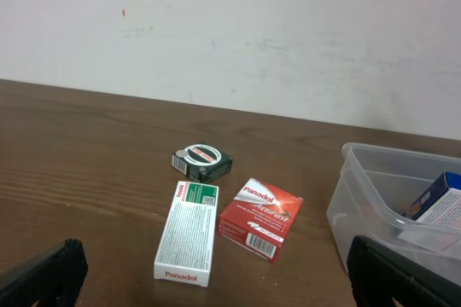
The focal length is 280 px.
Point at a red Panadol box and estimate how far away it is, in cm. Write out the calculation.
Pixel: (258, 216)
Edges: (230, 204), (287, 230)
Size in pixels = √((287 - 230)² + (230 - 204)²) = 63 px
Actual size ≈ 6.7 cm
Distance from the camera = focal length · actual size / size in pixels = 280 · 6.7 / 63 = 29.8 cm
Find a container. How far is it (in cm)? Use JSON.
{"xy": [388, 174], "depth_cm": 33.1}
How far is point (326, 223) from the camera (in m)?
0.347
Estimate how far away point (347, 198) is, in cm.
29.9
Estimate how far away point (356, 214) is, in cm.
27.5
